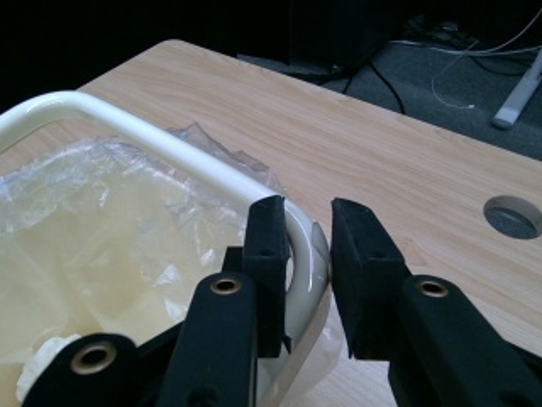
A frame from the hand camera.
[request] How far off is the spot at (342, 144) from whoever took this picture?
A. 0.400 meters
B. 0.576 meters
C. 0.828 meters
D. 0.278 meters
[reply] A
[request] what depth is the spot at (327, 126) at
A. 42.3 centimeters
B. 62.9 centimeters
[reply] A
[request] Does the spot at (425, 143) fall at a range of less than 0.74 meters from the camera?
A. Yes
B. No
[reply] A
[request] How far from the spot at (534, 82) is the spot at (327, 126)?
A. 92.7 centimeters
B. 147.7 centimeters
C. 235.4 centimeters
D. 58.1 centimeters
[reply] B
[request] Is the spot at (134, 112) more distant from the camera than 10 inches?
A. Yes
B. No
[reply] A
